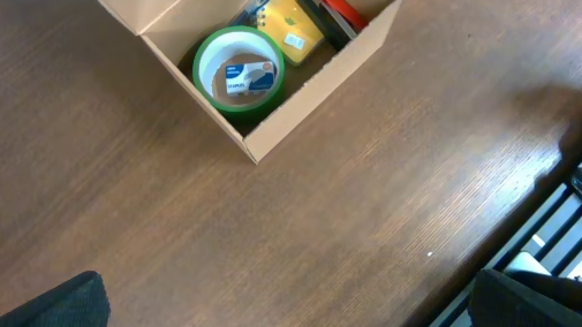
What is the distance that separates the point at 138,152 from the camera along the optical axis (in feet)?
1.327

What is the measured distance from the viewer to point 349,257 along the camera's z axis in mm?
380

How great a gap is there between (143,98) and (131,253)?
0.168m

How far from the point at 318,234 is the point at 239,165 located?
110mm

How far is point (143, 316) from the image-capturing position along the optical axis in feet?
1.237

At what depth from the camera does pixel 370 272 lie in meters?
0.377

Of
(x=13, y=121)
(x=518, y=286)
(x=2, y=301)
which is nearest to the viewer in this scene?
(x=518, y=286)

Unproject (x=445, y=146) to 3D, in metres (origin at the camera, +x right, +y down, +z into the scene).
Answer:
(0.164, -0.018, 0.395)

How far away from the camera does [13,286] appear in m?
0.386

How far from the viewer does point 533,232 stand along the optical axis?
1.192ft

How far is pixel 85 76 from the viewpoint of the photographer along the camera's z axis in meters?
0.421

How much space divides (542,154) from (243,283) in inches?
13.38

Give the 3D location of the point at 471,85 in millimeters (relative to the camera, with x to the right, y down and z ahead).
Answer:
(198, -85, 405)

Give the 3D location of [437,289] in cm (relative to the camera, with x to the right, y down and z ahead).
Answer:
(14.6, 12.6, 37.3)

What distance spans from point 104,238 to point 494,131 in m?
0.428

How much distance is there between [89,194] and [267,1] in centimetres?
28.3

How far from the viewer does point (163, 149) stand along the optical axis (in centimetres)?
40.4

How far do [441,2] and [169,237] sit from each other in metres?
0.398

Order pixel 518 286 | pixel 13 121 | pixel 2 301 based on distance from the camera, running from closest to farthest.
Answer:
pixel 518 286
pixel 2 301
pixel 13 121

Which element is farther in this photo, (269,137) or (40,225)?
(40,225)

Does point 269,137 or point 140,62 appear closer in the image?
point 269,137

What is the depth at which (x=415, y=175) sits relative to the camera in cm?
39.2
